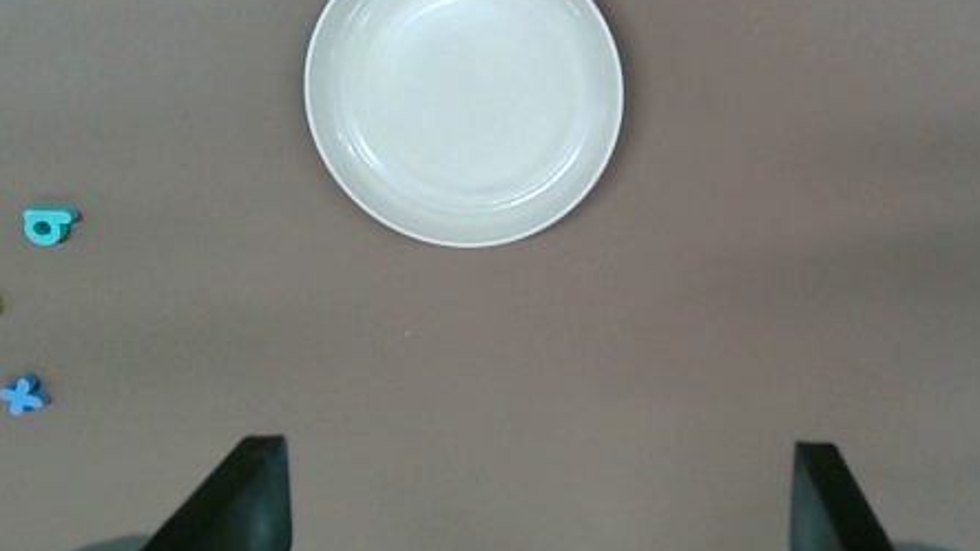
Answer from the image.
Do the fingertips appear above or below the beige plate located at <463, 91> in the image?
below
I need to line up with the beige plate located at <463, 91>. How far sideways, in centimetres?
7.7 centimetres left
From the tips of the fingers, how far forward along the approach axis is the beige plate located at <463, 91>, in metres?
0.400 metres
